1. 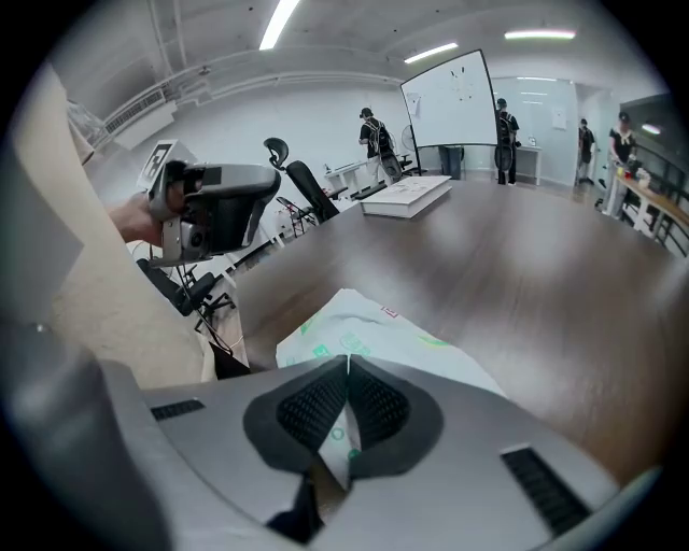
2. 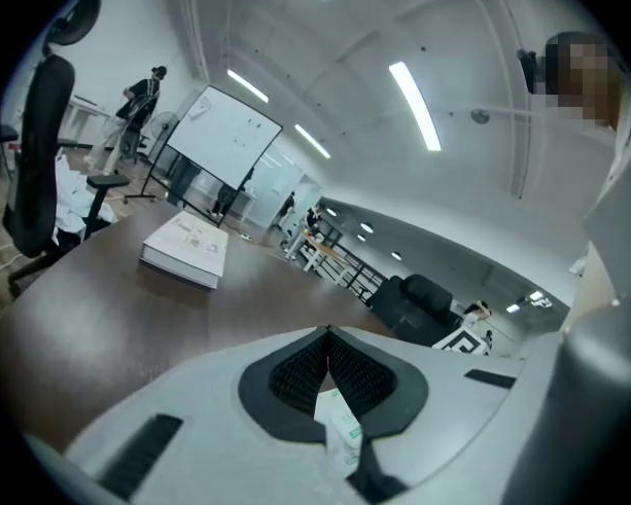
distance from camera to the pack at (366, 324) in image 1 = 0.14 m
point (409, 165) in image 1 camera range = 4.02 m
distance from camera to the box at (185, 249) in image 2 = 0.28 m
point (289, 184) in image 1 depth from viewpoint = 2.74 m
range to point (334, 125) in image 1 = 2.73 m
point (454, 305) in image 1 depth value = 0.16 m
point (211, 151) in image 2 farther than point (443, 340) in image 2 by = 1.21 m
